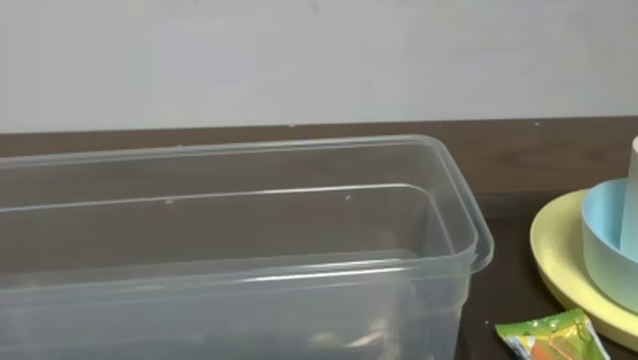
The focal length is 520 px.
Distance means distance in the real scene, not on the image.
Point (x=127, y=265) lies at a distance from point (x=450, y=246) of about 229 mm.
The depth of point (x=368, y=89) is 590 mm.
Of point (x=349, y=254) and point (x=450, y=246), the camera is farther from point (x=349, y=254).
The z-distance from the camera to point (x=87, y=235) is 358 mm.
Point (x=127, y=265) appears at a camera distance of 375 mm.
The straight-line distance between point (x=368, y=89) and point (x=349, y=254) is 268 mm.
